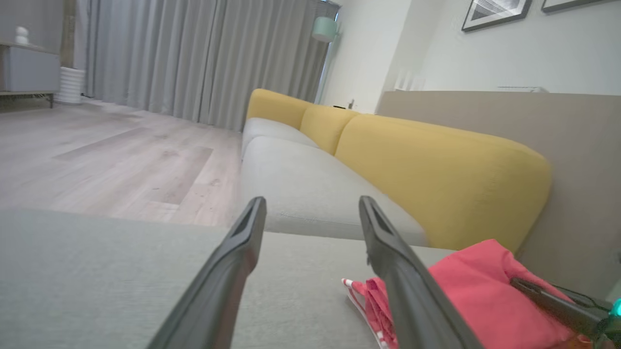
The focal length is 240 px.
the surface at <486, 106> observed depth = 102.1 cm
the surface at <482, 291> observed depth = 25.5 cm
the surface at <189, 34> observed depth = 293.7 cm
the surface at <295, 203> observed depth = 62.9 cm
the surface at <295, 135> observed depth = 199.3 cm
the surface at <329, 312> observed depth = 26.2 cm
depth to the surface at <446, 274> = 28.0 cm
